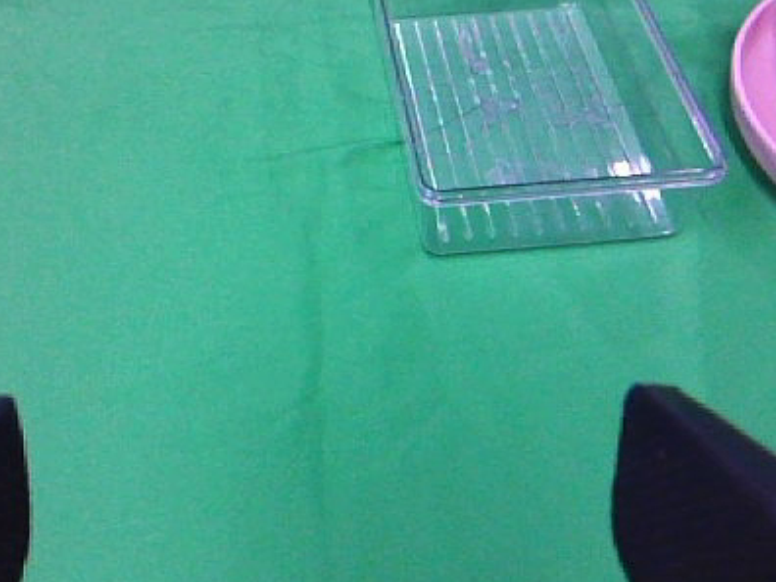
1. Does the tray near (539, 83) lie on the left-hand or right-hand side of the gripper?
Easy: right.
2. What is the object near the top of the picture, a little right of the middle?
A clear plastic container
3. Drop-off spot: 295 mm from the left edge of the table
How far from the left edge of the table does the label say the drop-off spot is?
The label says the drop-off spot is 295 mm from the left edge of the table.
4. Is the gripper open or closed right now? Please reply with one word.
Open
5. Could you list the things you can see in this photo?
I can see a clear plastic container, part of a round pink dish, a green surface and two dark gripper fingers.
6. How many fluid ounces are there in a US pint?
16 fluid ounces
